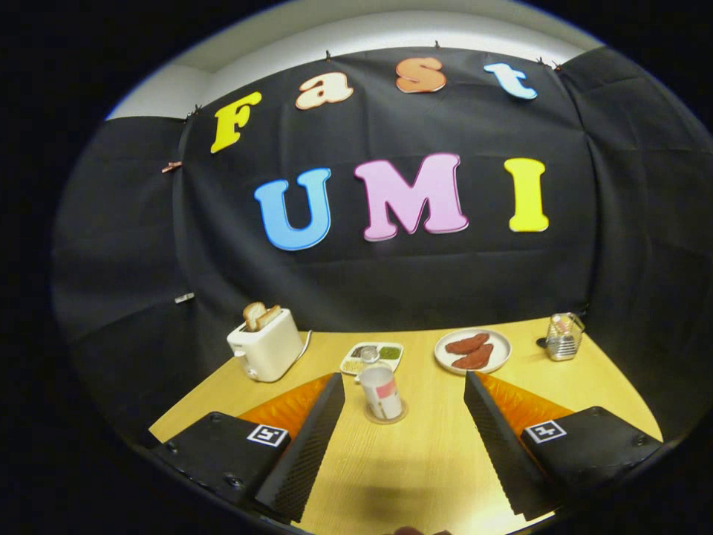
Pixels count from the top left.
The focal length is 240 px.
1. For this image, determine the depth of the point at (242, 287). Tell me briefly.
In this image, the depth of the point at (242, 287) is roughly 996 mm.
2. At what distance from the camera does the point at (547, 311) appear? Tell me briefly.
The camera sees the point at (547, 311) at a depth of 697 mm.
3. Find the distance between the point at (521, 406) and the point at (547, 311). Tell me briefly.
The Euclidean distance from the point at (521, 406) to the point at (547, 311) measures 894 mm.
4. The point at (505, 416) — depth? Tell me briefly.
The range from the camera to the point at (505, 416) is 72 mm.
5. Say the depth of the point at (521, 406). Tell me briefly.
The depth of the point at (521, 406) is 76 mm.
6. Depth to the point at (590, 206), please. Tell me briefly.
From the lens, the point at (590, 206) is about 567 mm away.
